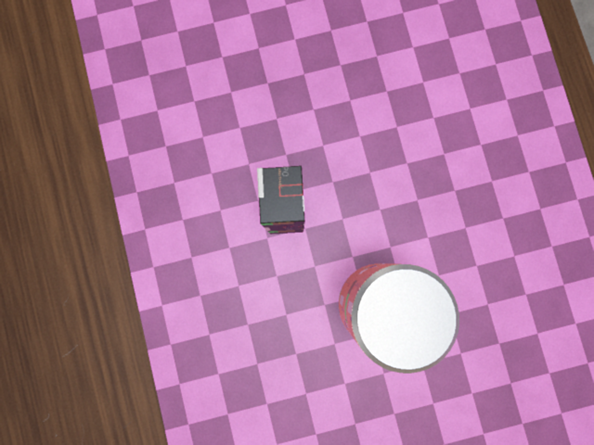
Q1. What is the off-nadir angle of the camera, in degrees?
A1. ~5 degrees

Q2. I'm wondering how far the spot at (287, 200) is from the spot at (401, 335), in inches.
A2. ~4.7 inches

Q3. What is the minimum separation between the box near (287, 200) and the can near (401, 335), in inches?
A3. ~2.3 inches

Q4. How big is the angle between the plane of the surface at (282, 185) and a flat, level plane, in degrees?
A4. ~0 degrees

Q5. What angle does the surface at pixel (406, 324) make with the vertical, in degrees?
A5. ~90 degrees

